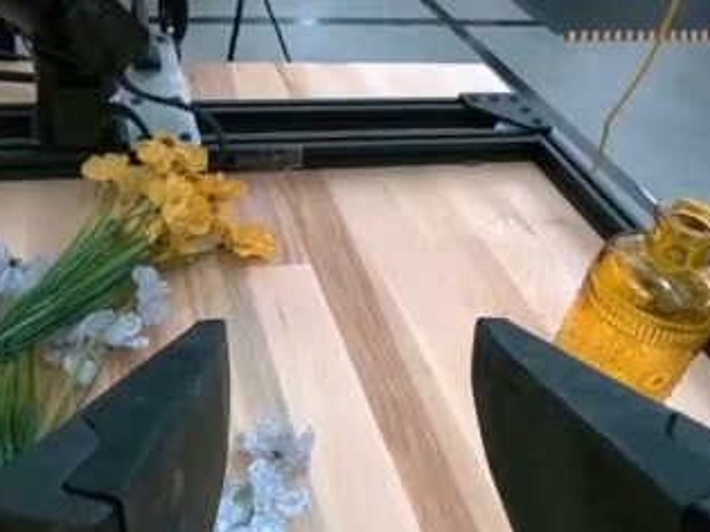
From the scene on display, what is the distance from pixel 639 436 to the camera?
0.237 feet

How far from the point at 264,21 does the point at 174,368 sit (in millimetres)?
2983

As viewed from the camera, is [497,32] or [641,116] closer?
[641,116]

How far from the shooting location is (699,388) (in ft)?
1.481

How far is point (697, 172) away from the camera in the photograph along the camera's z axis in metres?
2.553

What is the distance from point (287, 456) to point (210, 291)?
133 mm

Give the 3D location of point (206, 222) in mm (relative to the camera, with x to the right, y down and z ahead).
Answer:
(-91, -27, 435)

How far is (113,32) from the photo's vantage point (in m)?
0.426

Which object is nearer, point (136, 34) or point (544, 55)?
point (136, 34)

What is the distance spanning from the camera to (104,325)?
0.379 m

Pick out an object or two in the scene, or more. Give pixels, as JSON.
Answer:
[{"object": "amber glass vase", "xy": [654, 298]}]

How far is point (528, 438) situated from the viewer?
0.088m

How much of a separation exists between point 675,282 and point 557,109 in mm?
2509

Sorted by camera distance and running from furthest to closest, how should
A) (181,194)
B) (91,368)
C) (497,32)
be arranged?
1. (497,32)
2. (181,194)
3. (91,368)

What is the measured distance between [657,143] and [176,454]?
284.1cm

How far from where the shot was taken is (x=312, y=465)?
1.176ft

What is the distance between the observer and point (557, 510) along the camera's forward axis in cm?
8.3

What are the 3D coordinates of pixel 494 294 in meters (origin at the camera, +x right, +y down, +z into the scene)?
(0.089, 0.018, 0.481)
